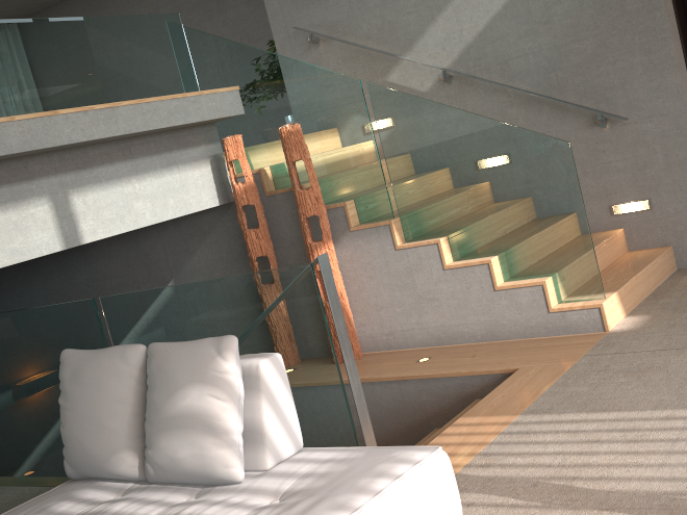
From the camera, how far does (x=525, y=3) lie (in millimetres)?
6488

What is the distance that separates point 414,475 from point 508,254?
290cm

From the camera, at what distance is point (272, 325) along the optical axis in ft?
12.8

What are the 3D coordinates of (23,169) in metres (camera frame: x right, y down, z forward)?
(-1.80, -0.50, 5.35)

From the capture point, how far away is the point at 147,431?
338cm

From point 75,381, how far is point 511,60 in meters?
4.24

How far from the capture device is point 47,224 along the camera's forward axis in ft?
17.8

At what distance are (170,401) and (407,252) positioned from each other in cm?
286

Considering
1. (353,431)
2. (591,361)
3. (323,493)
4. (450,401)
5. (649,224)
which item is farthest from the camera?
(649,224)

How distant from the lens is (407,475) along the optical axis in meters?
2.86

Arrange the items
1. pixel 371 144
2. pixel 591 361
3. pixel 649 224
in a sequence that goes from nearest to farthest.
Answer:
1. pixel 591 361
2. pixel 371 144
3. pixel 649 224

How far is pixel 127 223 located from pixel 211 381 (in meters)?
2.90

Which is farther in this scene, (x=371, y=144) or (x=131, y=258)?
(x=131, y=258)

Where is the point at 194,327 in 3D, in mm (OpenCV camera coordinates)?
(-663, 309, 4191)

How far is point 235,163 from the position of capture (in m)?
6.68

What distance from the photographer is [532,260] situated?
18.0 ft

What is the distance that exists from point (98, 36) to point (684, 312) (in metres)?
3.90

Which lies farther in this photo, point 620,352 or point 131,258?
point 131,258

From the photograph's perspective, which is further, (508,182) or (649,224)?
(649,224)

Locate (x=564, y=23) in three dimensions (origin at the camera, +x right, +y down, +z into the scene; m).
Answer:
(1.56, -1.66, 6.35)

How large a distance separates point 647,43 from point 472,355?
247 centimetres

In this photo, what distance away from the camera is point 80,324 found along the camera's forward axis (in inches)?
183

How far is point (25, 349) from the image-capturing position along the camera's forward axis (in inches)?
196
